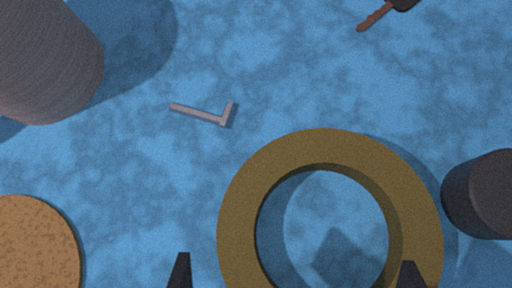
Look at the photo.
- The distance from the gripper fingertips to the roll of tape at <350, 162> is what in cm? Answer in JSON.
- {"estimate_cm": 8.6}
- Measure how far the key at <384, 10> is from the gripper's fingertips. Use cm. Answer in JSON.
- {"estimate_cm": 19.2}
- My fingers vs the hex key at <206, 115>: how far apart, left to right in cm? Answer in JSON. Positive means right.
- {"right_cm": -4.9}
- Distance from the jaw tips to the cylinder at <481, 196> along the approach axis in cm? Answer in JSON.
- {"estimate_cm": 5.6}
- Forward gap along the tool axis between gripper tips and the hex key at <206, 115> in cm? Answer in JSON.
- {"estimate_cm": 11.5}
